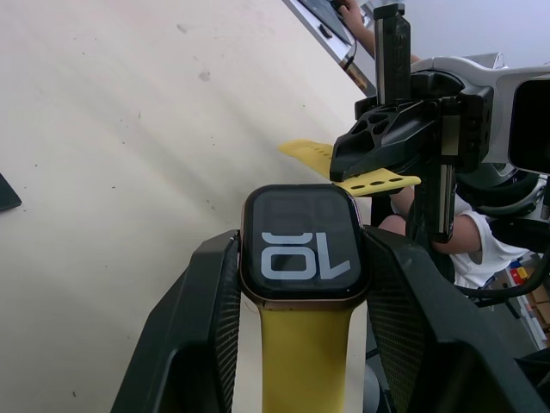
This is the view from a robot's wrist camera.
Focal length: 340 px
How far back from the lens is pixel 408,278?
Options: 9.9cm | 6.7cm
6.7cm
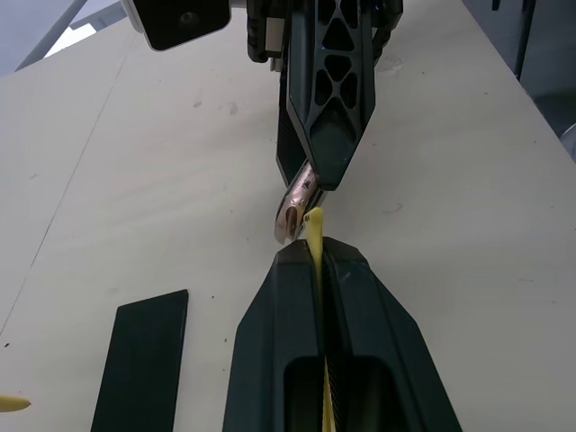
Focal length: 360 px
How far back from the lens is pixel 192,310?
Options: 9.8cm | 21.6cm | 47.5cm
21.6cm
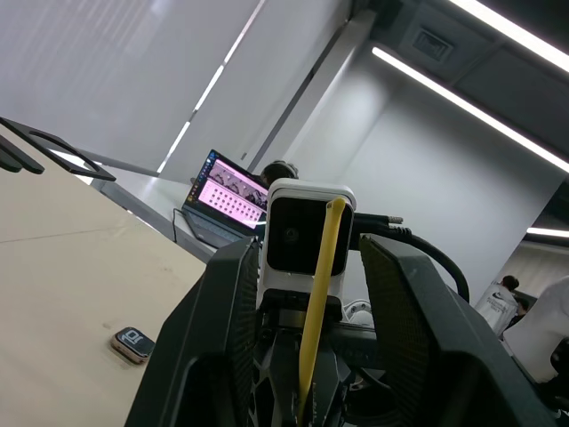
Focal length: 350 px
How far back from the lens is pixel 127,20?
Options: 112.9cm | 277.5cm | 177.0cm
112.9cm
